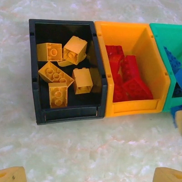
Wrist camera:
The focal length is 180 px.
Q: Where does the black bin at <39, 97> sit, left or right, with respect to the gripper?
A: left
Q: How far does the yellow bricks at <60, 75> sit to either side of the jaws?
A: left 5.9 centimeters
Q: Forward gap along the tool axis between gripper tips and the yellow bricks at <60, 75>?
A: 27.2 centimeters
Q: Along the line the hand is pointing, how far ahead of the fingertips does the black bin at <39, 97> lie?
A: 18.4 centimeters
